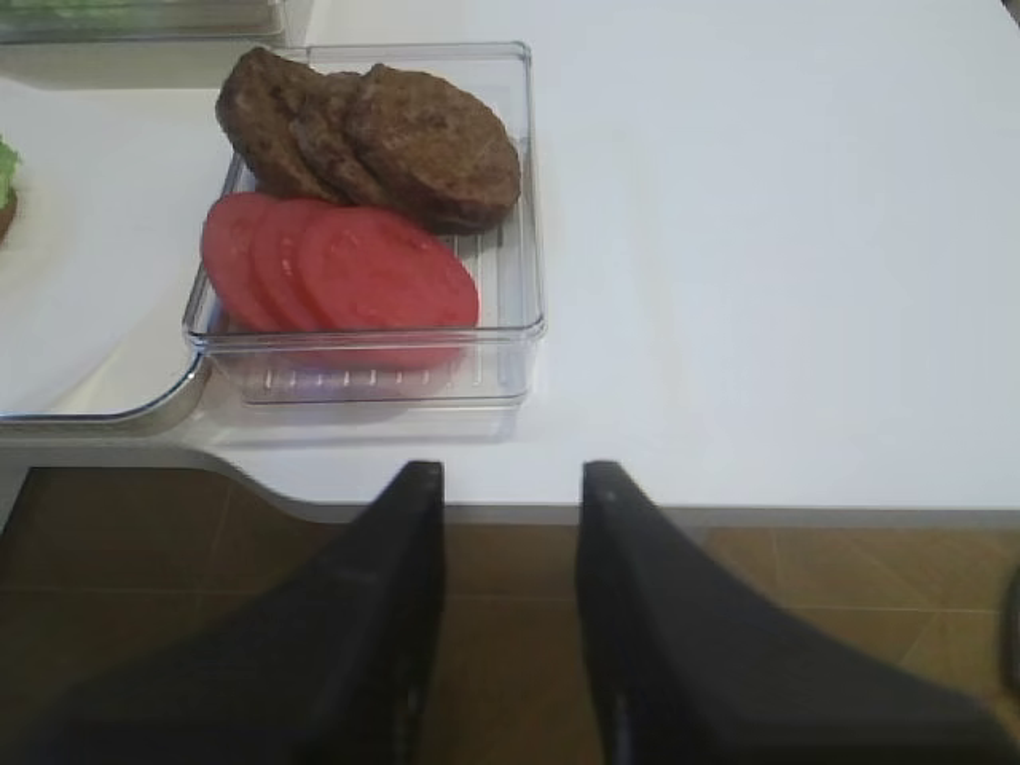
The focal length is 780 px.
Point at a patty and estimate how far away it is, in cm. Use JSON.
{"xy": [434, 144], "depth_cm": 36.5}
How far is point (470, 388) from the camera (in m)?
0.328
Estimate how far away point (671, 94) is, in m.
0.454
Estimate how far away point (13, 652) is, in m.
1.059
